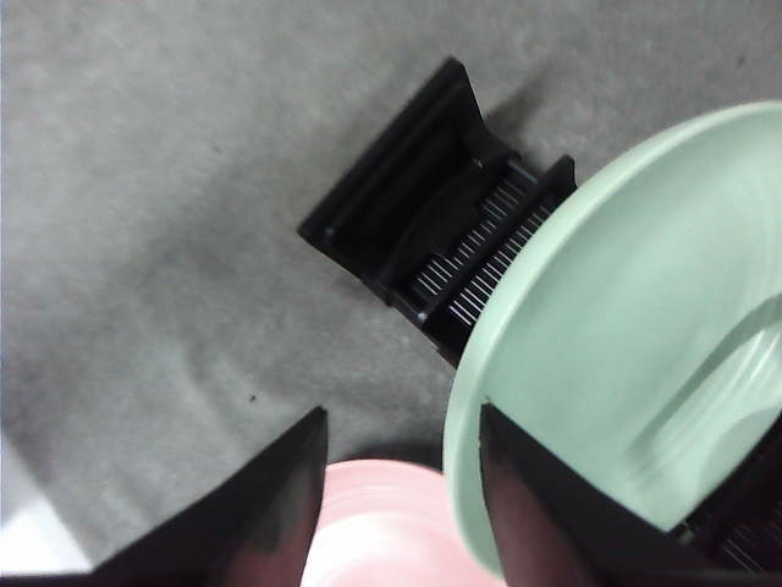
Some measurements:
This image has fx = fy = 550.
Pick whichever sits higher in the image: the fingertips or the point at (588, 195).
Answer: the point at (588, 195)
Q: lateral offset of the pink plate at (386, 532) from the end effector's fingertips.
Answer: 0.8 cm left
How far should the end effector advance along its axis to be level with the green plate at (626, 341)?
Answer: 9.4 cm
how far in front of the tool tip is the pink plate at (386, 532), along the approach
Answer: 13.3 cm
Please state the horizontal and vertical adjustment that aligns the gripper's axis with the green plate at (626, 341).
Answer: 8.9 cm right / 2.6 cm down
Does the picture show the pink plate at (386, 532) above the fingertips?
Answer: no
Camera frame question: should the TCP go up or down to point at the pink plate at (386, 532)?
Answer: down
